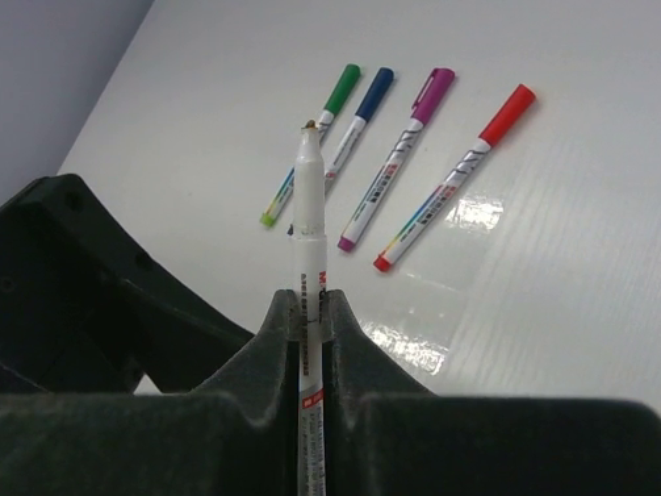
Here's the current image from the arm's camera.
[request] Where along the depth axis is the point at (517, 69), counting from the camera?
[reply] 325 millimetres
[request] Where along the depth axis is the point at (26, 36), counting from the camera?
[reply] 630 millimetres
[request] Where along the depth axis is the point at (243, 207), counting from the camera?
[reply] 424 millimetres
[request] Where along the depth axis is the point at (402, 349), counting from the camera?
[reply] 296 millimetres
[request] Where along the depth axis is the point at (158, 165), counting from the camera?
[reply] 526 millimetres
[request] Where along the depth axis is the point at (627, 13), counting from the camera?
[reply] 297 millimetres
